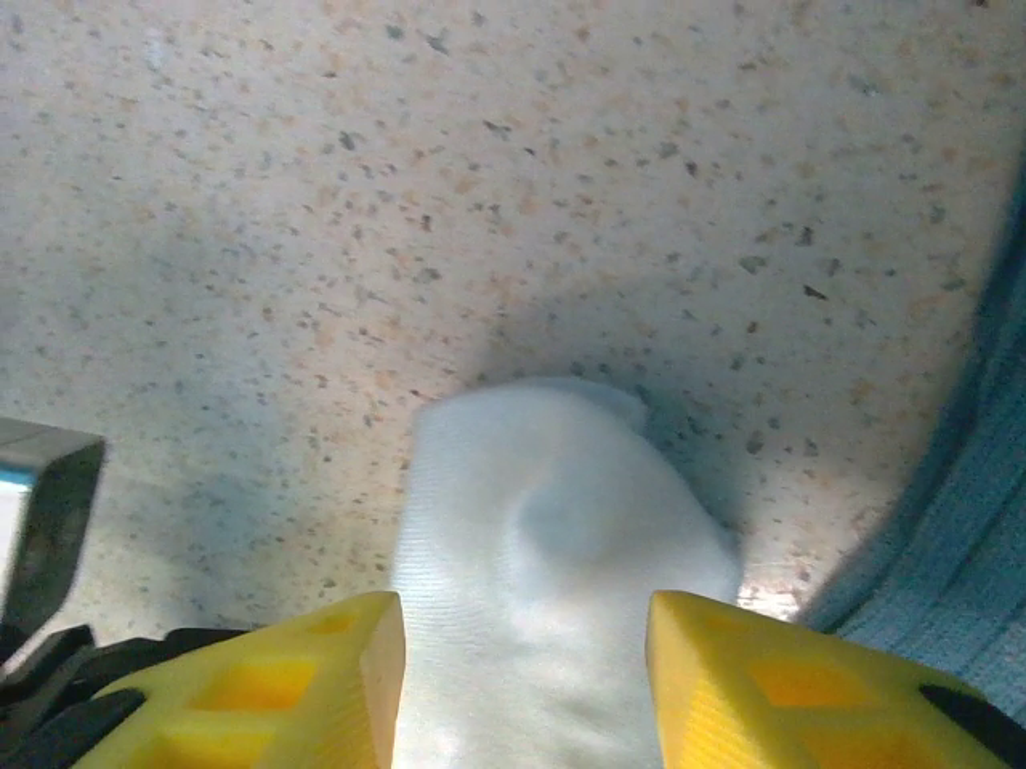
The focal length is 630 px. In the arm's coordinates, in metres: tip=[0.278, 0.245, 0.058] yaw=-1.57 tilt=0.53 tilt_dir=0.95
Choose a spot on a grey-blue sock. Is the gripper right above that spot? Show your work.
Grey-blue sock: pixel (962, 529)
Going straight down, the gripper lands at: (597, 543)
Error right in the image ≈ 0.059 m
Error up in the image ≈ 0.011 m
Image right, in the arm's axes = (cos(yaw), sin(yaw)) = (cos(-1.57), sin(-1.57)) = (0.001, -1.000)
Image up, in the arm's axes = (-sin(yaw), cos(yaw)) = (1.000, 0.001)
Move = error right · image right + error up · image up = 0.059 · (0.001, -1.000) + 0.011 · (1.000, 0.001) = (0.011, -0.059) m
New position = tip + move = (0.278, 0.245) + (0.011, -0.059) = (0.289, 0.186) m
Distance to move = √(0.011² + (-0.059)²) = 0.060 m
Lined up (within 0.02 m)? 0.060 ≥ 0.02, so no
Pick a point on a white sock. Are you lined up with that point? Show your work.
White sock: pixel (545, 545)
Going straight down, the gripper lands at: (597, 543)
Error right in the image ≈ -0.011 m
Error up in the image ≈ -0.001 m
Image right, in the arm's axes = (cos(yaw), sin(yaw)) = (cos(-1.57), sin(-1.57)) = (0.001, -1.000)
Image up, in the arm's axes = (-sin(yaw), cos(yaw)) = (1.000, 0.001)
Move = error right · image right + error up · image up = -0.011 · (0.001, -1.000) + (-0.001) · (1.000, 0.001) = (-0.001, 0.011) m
New position = tip + move = (0.278, 0.245) + (-0.001, 0.011) = (0.277, 0.256) m
Distance to move = √((-0.001)² + 0.011²) = 0.011 m
Lined up (within 0.02 m)? 0.011 < 0.02, so yes
